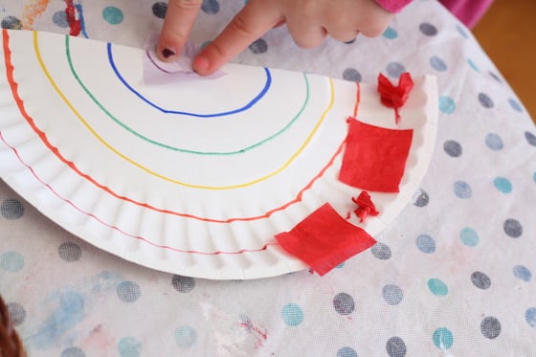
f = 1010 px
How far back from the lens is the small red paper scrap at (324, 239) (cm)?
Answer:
48.8 cm.
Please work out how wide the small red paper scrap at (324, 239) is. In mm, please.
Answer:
33 mm.
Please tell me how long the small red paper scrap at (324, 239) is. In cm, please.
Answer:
4.6 cm.
